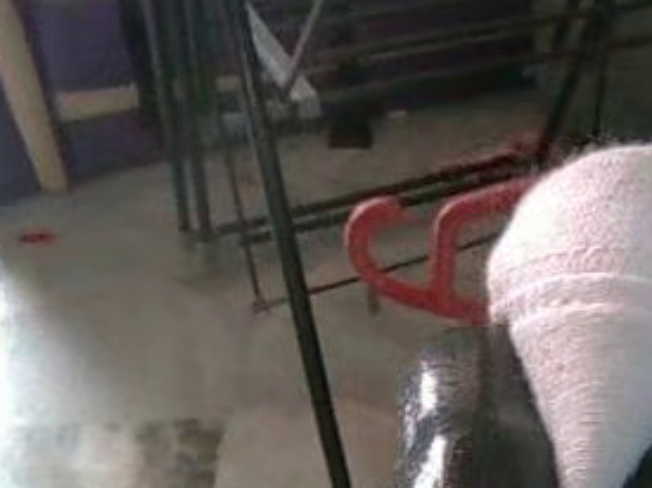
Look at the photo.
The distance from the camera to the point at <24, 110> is 1.532 m.
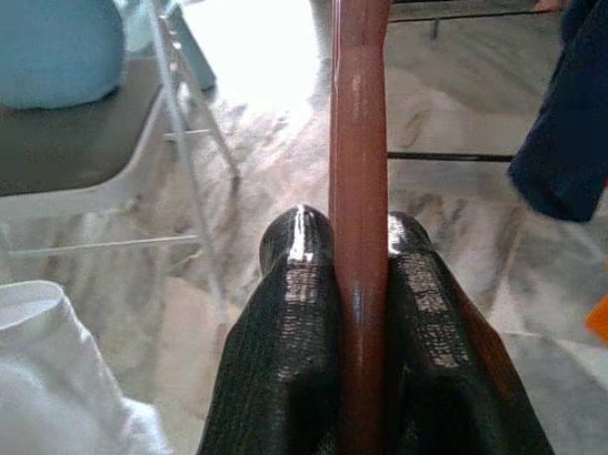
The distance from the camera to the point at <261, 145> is 1.215 m.
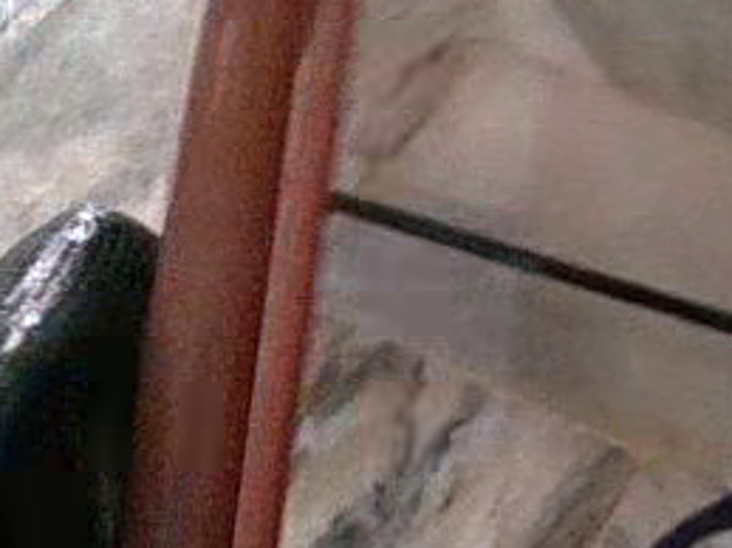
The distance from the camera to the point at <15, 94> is 0.932 m.
